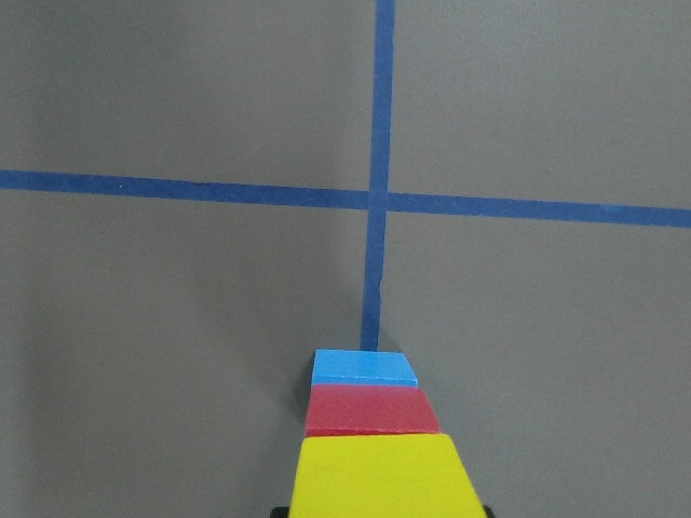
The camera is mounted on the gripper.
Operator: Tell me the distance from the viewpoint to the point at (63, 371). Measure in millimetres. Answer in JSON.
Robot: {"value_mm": 273}
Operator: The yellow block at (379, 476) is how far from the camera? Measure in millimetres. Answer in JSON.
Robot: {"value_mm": 149}
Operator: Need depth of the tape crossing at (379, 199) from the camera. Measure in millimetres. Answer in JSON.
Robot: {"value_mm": 270}
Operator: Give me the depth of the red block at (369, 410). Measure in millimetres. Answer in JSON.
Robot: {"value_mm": 200}
